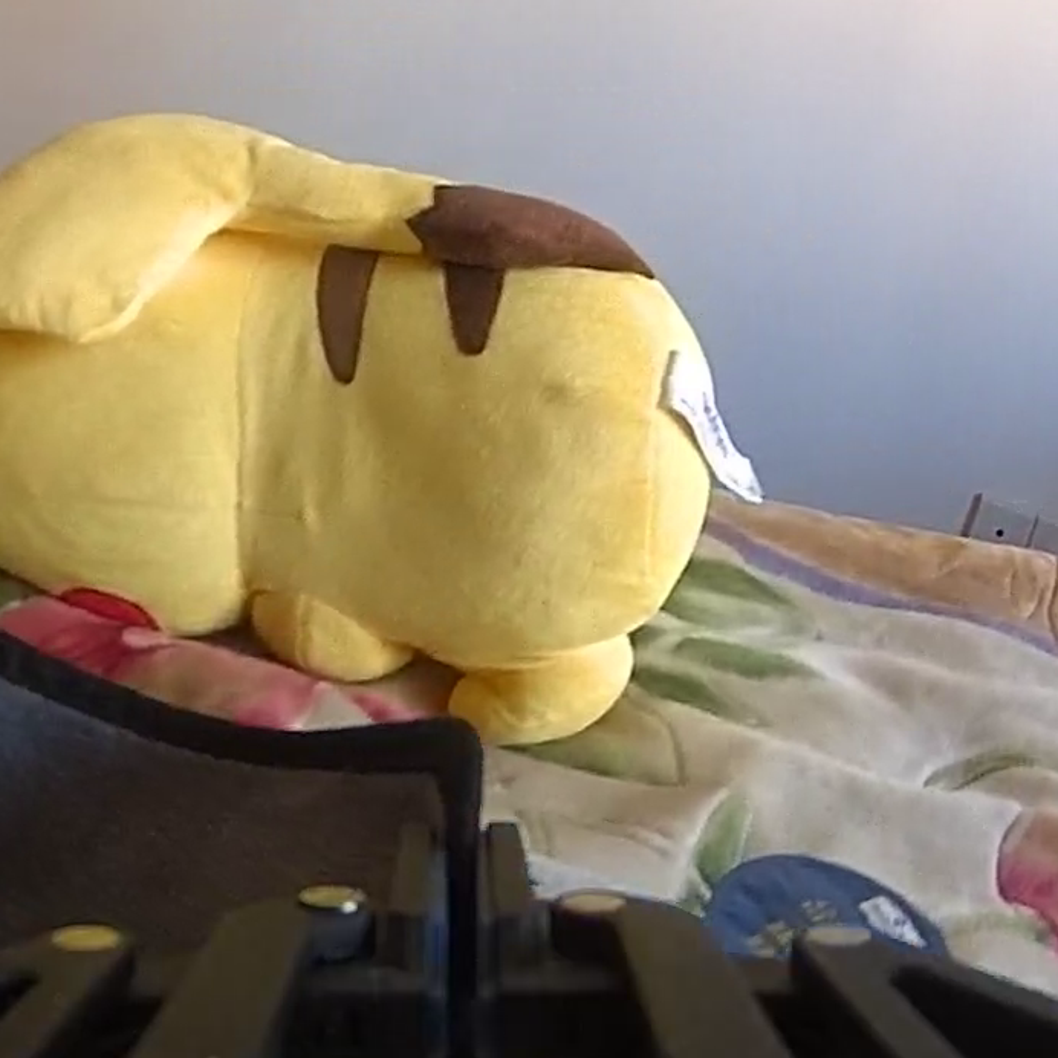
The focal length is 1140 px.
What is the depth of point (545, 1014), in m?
0.092
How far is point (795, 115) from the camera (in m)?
1.263
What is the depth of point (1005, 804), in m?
0.474
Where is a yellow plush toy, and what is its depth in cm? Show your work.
Pixel: (366, 412)
Opposite edges: (159, 622), (304, 150)
Size in the image = √((304 - 159)² + (622 - 150)²) = 494 px
Physical size ≈ 21.5 cm
Depth = focal length × physical size / size in the image = 1140 × 21.5 / 494 = 49.6 cm
